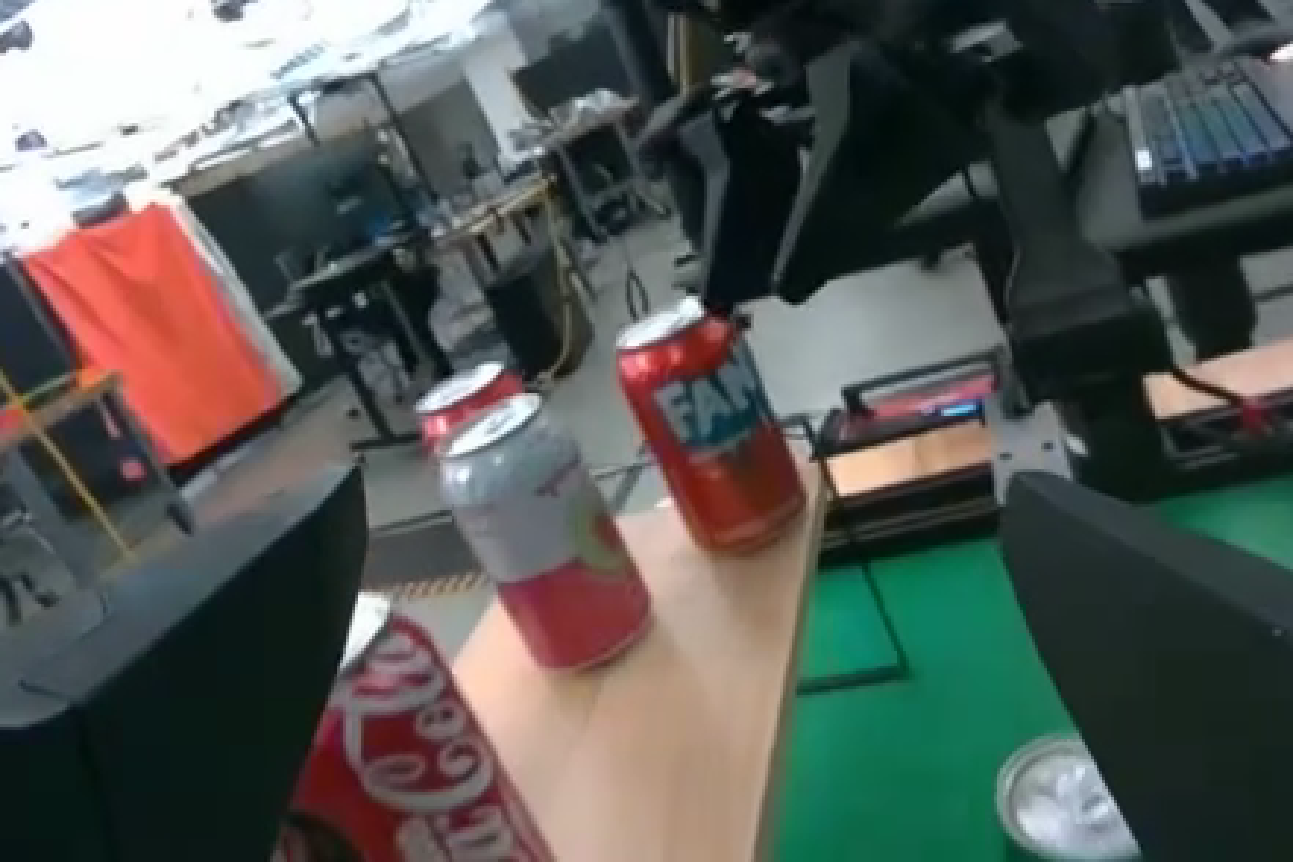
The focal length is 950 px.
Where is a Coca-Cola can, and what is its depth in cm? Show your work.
Pixel: (491, 376)
Opposite edges: (419, 430), (508, 367)
Apparent span = sqrt((508 - 419)^2 + (430 - 367)^2) = 109 px
Physical span ≈ 6.0 cm
Depth = focal length * physical span / apparent span = 950 * 6.0 / 109 = 52.3 cm
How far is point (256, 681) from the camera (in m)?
0.080
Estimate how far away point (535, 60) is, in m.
5.417
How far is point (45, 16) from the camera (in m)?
4.754
